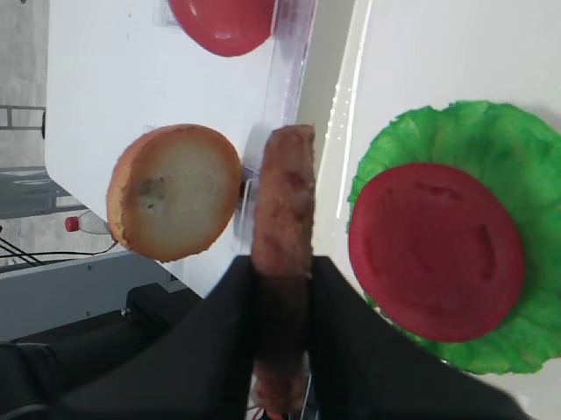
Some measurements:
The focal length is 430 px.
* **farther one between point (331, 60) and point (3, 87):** Point (3, 87).
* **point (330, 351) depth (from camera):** 8.1cm.
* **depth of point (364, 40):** 24.6cm.
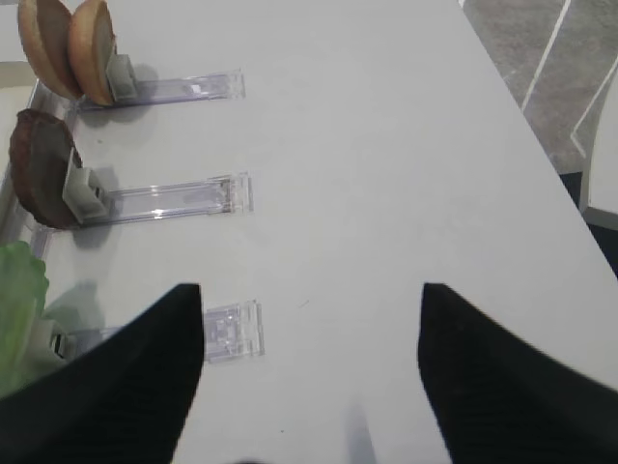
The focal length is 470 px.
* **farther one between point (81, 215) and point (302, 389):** Point (81, 215).
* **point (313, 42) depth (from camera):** 54.0cm.
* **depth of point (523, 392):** 7.0cm.
